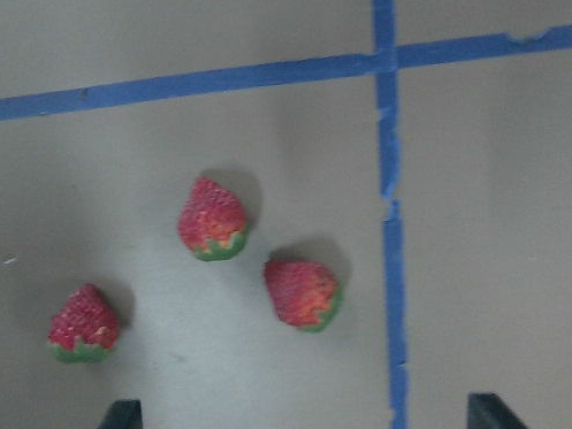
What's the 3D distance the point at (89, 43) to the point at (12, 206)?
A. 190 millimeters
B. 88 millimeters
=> B.
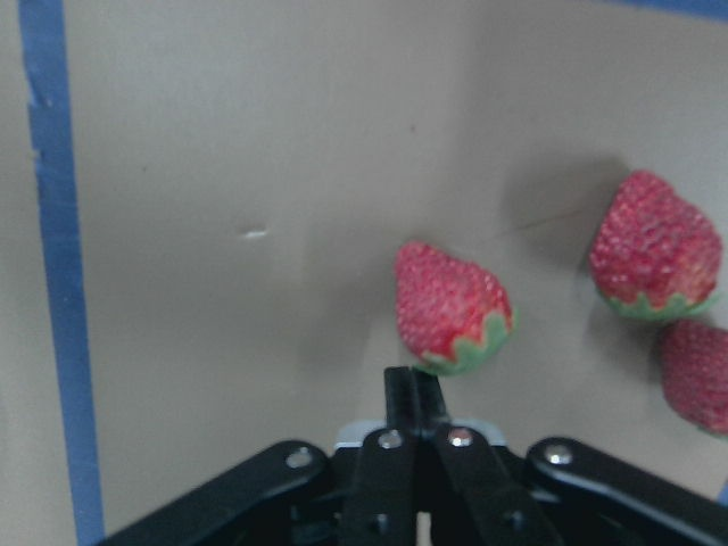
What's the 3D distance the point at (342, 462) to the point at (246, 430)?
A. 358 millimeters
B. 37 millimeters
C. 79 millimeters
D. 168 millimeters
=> C.
